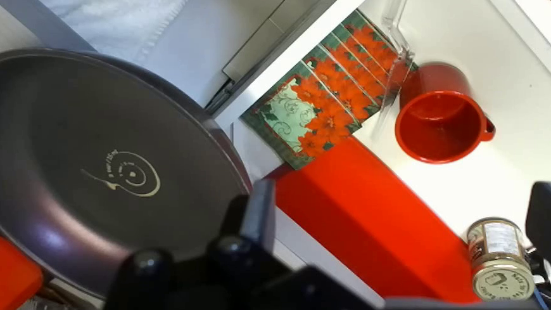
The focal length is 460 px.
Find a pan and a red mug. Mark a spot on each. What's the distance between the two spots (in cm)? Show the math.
Pan: at (95, 161), depth ≈ 48.8 cm
Red mug: at (444, 124), depth ≈ 55.7 cm
Difference across the image ≈ 38.9 cm
Depth difference = 55.7 - 48.8 = 6.9 cm
Straight-line distance = √(difference across the image² + depth difference²) = √(38.9² + 6.9²) = 39.5 cm
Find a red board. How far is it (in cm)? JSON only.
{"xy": [343, 197], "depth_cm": 67.8}
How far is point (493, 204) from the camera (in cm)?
62.7
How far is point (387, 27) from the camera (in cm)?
53.0
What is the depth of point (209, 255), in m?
0.12
